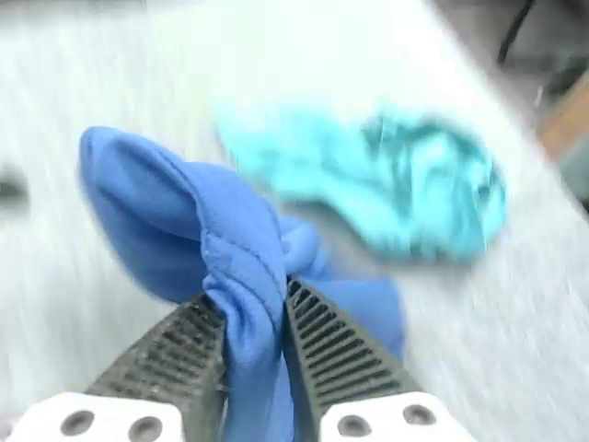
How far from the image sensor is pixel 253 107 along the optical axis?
18.70 inches

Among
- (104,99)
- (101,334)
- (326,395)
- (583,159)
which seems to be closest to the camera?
(326,395)

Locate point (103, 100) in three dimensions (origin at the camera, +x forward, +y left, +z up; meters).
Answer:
(0.456, 0.201, 0.125)

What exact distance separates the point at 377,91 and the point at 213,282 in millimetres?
451

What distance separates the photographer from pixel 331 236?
40.7 cm

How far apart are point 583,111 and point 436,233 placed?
123.0 centimetres

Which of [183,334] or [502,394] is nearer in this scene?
[183,334]

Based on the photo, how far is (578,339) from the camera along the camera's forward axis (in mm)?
383

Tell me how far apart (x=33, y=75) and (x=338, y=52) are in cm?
35.6

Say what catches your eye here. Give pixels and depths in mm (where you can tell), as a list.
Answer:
- teal shirt (405, 193): 392 mm
- blue shirt (231, 250)

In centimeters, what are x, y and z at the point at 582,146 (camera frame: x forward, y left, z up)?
(101.6, -71.0, 16.8)

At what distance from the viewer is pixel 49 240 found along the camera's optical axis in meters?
0.373

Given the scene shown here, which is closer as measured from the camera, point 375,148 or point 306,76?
point 375,148

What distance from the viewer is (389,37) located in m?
0.562

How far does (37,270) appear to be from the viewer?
35.9 cm

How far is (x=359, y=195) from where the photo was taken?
16.29 inches

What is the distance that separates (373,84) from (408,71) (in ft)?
0.180

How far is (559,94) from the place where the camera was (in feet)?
5.813
